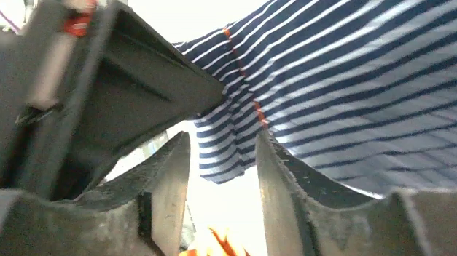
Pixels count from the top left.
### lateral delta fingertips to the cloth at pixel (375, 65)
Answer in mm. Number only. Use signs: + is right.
60

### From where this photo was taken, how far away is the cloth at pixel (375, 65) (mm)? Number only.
123

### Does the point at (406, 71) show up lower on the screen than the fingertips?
no

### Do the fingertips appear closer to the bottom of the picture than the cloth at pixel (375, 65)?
yes

